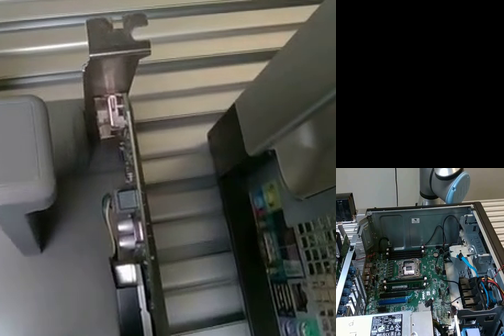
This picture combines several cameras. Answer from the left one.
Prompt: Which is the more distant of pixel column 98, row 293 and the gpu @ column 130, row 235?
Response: pixel column 98, row 293

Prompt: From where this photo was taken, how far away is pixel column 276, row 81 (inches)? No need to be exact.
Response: 7 inches

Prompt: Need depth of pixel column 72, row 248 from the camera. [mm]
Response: 235 millimetres

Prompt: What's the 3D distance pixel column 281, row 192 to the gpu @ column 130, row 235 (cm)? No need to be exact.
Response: 9 centimetres

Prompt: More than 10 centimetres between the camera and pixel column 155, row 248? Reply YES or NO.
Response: YES

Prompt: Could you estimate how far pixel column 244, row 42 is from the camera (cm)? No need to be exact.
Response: 31 centimetres

